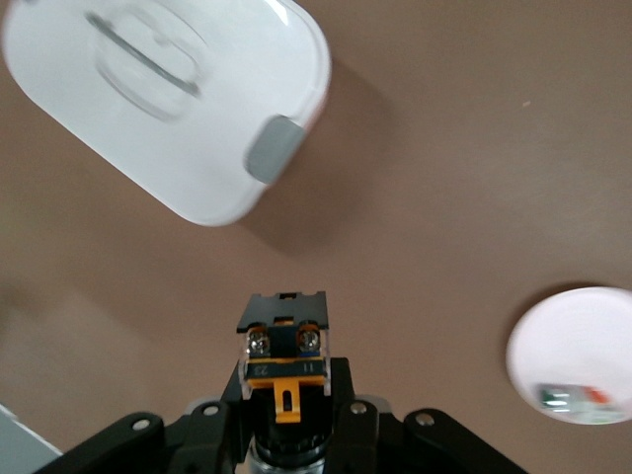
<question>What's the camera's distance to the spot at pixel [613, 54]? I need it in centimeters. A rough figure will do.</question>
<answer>43</answer>
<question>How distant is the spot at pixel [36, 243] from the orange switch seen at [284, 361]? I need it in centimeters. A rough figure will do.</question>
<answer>72</answer>
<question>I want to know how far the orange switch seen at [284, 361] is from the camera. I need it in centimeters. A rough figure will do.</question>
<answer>11</answer>
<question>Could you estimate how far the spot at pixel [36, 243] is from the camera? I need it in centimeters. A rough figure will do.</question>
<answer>65</answer>
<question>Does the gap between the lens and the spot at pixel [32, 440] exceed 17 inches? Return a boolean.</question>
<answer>true</answer>
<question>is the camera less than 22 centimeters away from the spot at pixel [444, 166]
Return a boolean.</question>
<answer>false</answer>
